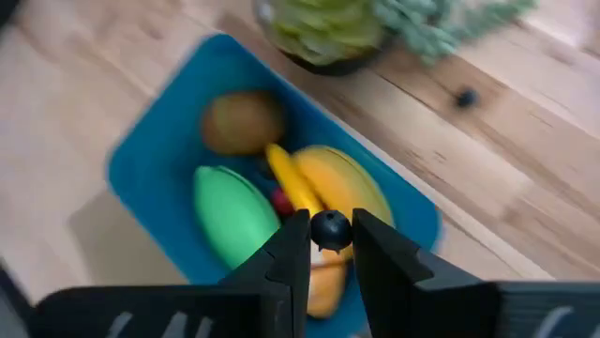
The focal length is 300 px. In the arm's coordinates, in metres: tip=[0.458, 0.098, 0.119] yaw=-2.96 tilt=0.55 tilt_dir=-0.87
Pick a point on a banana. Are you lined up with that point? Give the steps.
Banana: at (299, 192)
Spot straight below the gripper: (335, 221)
Error right in the image: about -0.040 m
Error up in the image: about 0.014 m
Image right, in the arm's axes = (cos(yaw), sin(yaw)) = (cos(-2.96), sin(-2.96)) = (-0.984, -0.181)
Image up, in the arm's axes = (-sin(yaw), cos(yaw)) = (0.181, -0.984)
Move = error right * image right + error up * image up = -0.040 * (-0.984, -0.181) + 0.014 * (0.181, -0.984) = (0.042, -0.007) m
New position = tip + move = (0.458, 0.098) + (0.042, -0.007) = (0.500, 0.091) m
Length of the move = sqrt(0.042^2 + (-0.007)^2) = 0.043 m
Lined up (within 0.02 m)? 0.043 >= 0.02, so no
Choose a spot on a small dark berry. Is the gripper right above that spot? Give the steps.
Small dark berry: at (330, 228)
Spot straight below the gripper: (335, 221)
Error right in the image: about 0.000 m
Error up in the image: about -0.001 m
Image right, in the arm's axes = (cos(yaw), sin(yaw)) = (cos(-2.96), sin(-2.96)) = (-0.984, -0.181)
Image up, in the arm's axes = (-sin(yaw), cos(yaw)) = (0.181, -0.984)
Move = error right * image right + error up * image up = 0.000 * (-0.984, -0.181) + (-0.001) * (0.181, -0.984) = (0.000, 0.001) m
New position = tip + move = (0.458, 0.098) + (0.000, 0.001) = (0.458, 0.099) m
Length of the move = sqrt(0.000^2 + 0.001^2) = 0.001 m
Lined up (within 0.02 m)? 0.001 < 0.02, so yes
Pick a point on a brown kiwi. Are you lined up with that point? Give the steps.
Brown kiwi: at (242, 119)
Spot straight below the gripper: (335, 221)
Error right in the image: about -0.075 m
Error up in the image: about 0.062 m
Image right, in the arm's axes = (cos(yaw), sin(yaw)) = (cos(-2.96), sin(-2.96)) = (-0.984, -0.181)
Image up, in the arm's axes = (-sin(yaw), cos(yaw)) = (0.181, -0.984)
Move = error right * image right + error up * image up = -0.075 * (-0.984, -0.181) + 0.062 * (0.181, -0.984) = (0.085, -0.047) m
New position = tip + move = (0.458, 0.098) + (0.085, -0.047) = (0.543, 0.051) m
Length of the move = sqrt(0.085^2 + (-0.047)^2) = 0.097 m
Lined up (within 0.02 m)? 0.097 >= 0.02, so no
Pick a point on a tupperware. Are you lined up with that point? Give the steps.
Tupperware: at (160, 149)
Spot straight below the gripper: (335, 221)
Error right in the image: about -0.143 m
Error up in the image: about 0.046 m
Image right, in the arm's axes = (cos(yaw), sin(yaw)) = (cos(-2.96), sin(-2.96)) = (-0.984, -0.181)
Image up, in the arm's axes = (-sin(yaw), cos(yaw)) = (0.181, -0.984)
Move = error right * image right + error up * image up = -0.143 * (-0.984, -0.181) + 0.046 * (0.181, -0.984) = (0.149, -0.019) m
New position = tip + move = (0.458, 0.098) + (0.149, -0.019) = (0.607, 0.079) m
Length of the move = sqrt(0.149^2 + (-0.019)^2) = 0.150 m
Lined up (within 0.02 m)? 0.150 >= 0.02, so no
